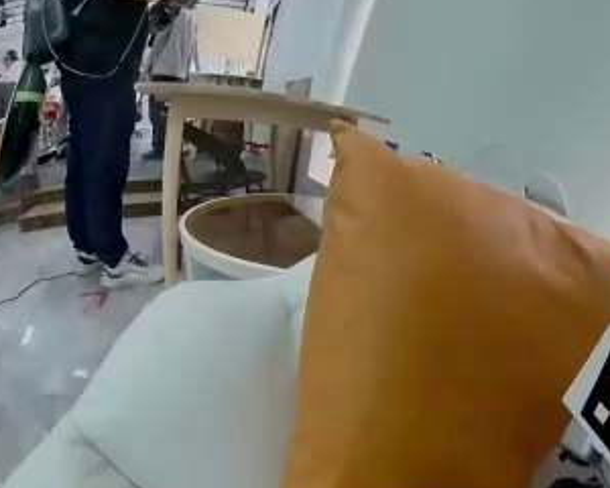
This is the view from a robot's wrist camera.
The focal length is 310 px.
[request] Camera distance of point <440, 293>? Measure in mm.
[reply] about 208 millimetres
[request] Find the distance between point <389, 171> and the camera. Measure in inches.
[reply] about 10.2 inches
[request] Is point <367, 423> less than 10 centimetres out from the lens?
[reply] no
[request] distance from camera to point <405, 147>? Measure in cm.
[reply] about 134.4 centimetres
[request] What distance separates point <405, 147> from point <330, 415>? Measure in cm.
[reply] about 133.9 centimetres
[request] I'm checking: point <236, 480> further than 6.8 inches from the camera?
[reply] yes
